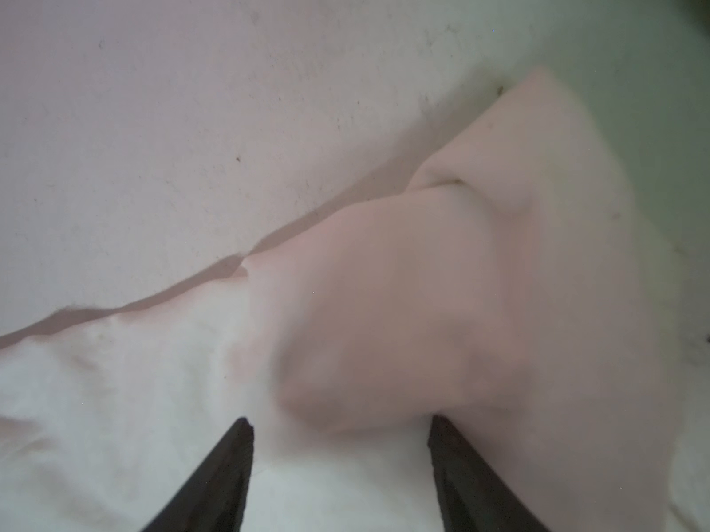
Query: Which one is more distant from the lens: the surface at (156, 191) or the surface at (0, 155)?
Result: The surface at (0, 155).
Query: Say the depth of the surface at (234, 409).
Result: 11.9cm.
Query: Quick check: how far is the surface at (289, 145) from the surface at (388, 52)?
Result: 5.2cm.
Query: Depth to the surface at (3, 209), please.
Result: 16.0cm.
